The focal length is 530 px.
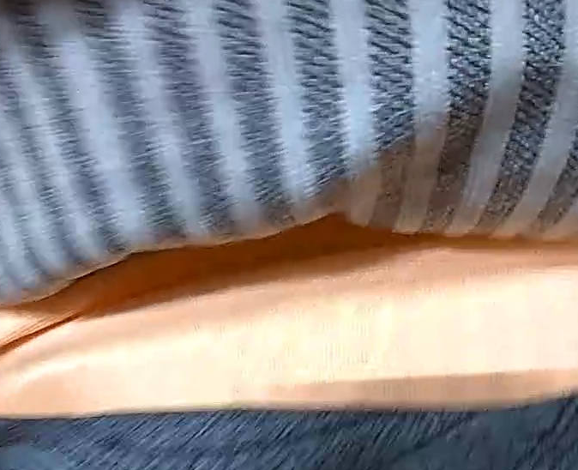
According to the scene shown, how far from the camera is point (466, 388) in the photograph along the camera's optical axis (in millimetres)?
124

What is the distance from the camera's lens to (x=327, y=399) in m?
0.134

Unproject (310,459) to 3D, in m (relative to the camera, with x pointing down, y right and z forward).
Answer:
(0.058, 0.005, 0.128)

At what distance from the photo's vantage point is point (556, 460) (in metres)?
0.110

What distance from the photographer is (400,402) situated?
128mm

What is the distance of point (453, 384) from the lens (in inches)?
4.91

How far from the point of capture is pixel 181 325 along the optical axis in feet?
0.506

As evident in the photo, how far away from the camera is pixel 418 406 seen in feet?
0.415

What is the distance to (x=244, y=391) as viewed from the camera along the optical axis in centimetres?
14.1

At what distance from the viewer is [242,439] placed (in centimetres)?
13.7
